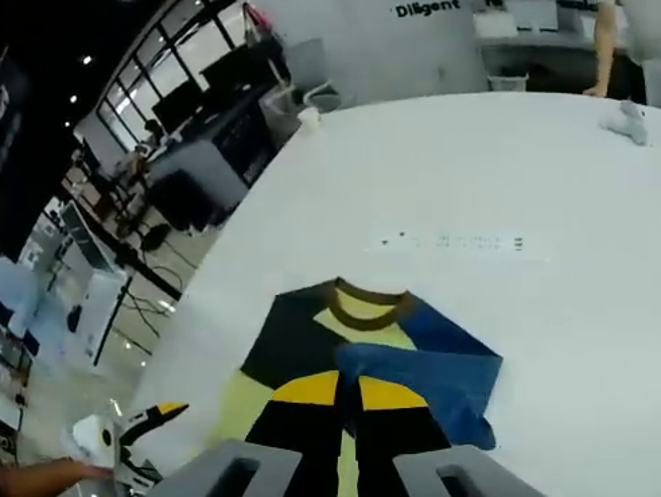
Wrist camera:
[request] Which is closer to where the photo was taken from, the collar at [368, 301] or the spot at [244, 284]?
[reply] The collar at [368, 301].
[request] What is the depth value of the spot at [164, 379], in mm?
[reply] Approx. 500 millimeters.
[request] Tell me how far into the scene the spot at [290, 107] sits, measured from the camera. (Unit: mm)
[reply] Approx. 2144 millimeters.
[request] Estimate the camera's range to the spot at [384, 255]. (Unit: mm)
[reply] Approx. 473 millimeters.
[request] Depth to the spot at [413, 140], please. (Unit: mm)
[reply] Approx. 654 millimeters.
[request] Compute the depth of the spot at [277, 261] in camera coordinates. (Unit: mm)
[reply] Approx. 576 millimeters.
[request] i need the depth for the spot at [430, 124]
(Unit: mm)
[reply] Approx. 673 millimeters.
